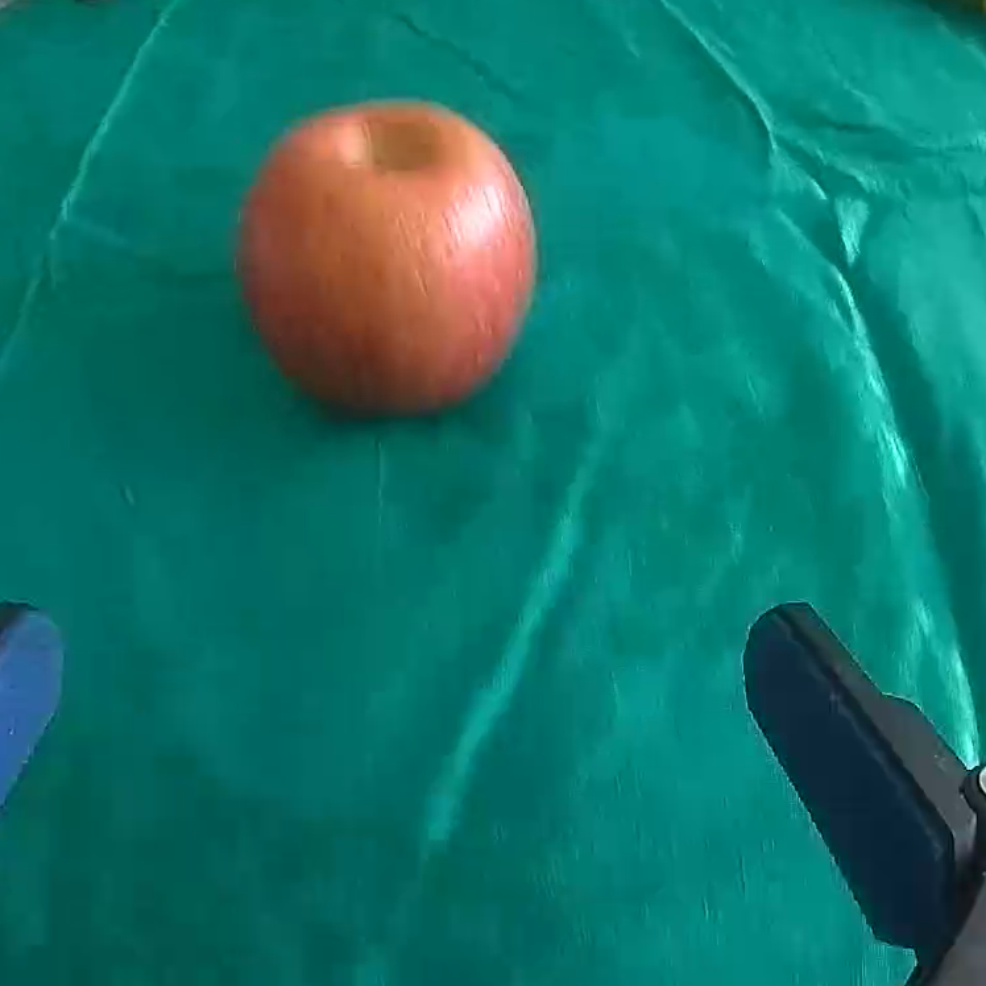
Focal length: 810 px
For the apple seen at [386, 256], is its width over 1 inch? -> yes
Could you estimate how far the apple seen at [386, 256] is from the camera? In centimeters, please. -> 14.7
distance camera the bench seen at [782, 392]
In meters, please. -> 0.168
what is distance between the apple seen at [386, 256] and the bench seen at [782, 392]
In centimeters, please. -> 9.5
